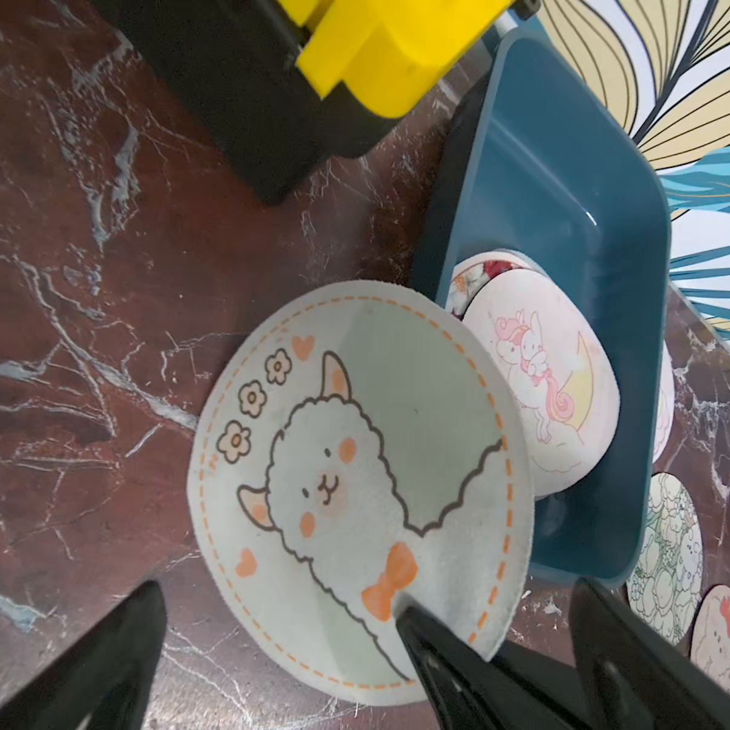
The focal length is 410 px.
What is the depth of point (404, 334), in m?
0.174
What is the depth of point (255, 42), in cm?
14.8
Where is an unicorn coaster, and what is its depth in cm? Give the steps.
Pixel: (544, 379)
Endpoints: (507, 272), (589, 470)
Span in the image = √((589 - 507)² + (470 - 272)²) = 214 px
True span ≈ 17.8 cm
Distance from the camera = focal length × true span / span in the image = 410 × 17.8 / 214 = 34.1 cm
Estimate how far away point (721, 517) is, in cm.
56.6
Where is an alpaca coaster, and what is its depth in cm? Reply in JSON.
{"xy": [353, 454], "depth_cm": 17.8}
